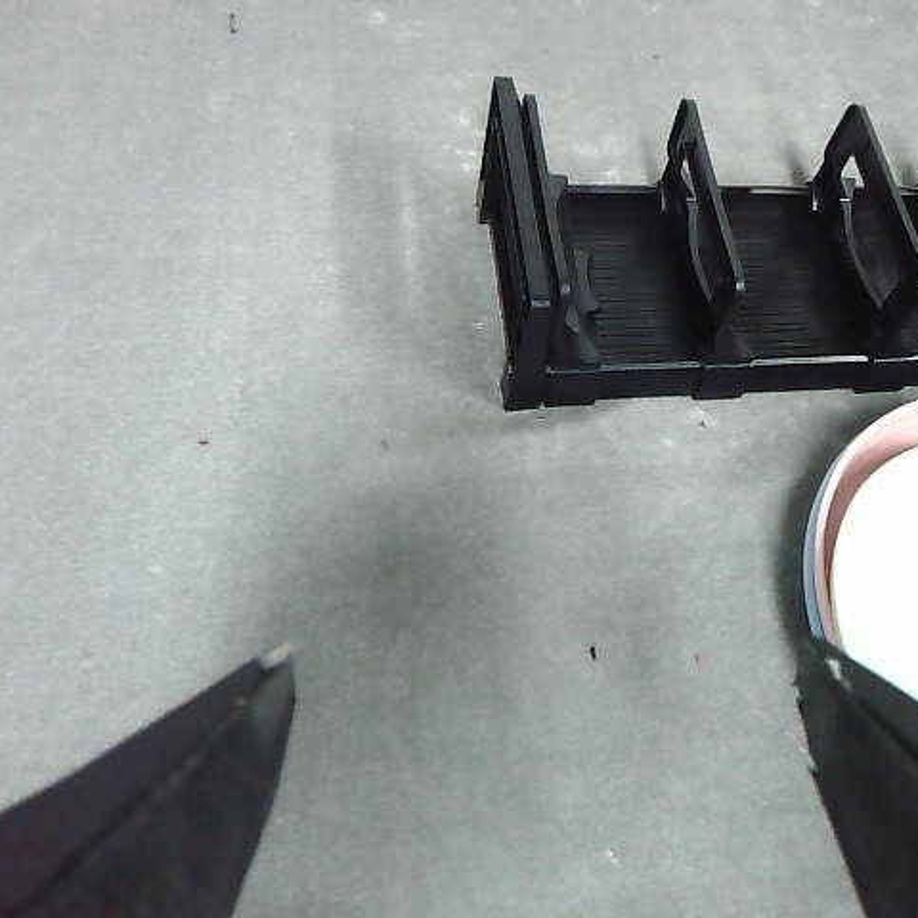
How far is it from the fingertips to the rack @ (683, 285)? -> Around 329 mm
